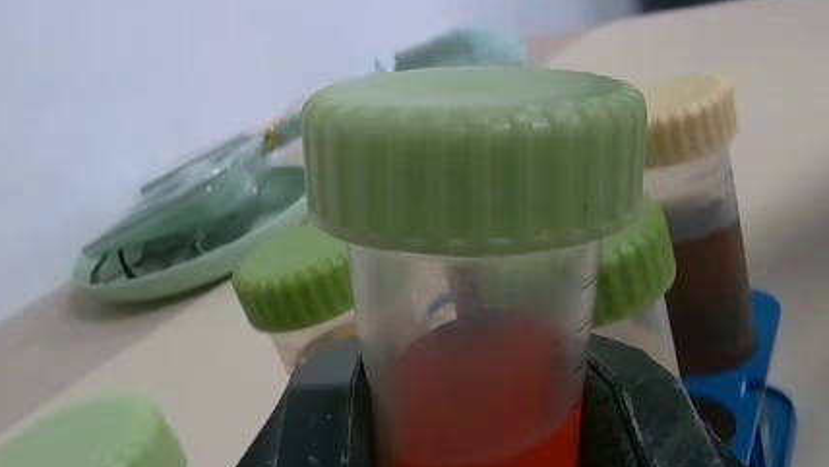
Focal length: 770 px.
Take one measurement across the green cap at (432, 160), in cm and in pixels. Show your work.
Actual size ≈ 2.9 cm
Edges: (307, 160), (644, 160)
Apparent size = 644 - 307 = 337 px
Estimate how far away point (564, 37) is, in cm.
85.4
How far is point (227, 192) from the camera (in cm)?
54.5
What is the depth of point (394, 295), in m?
0.070
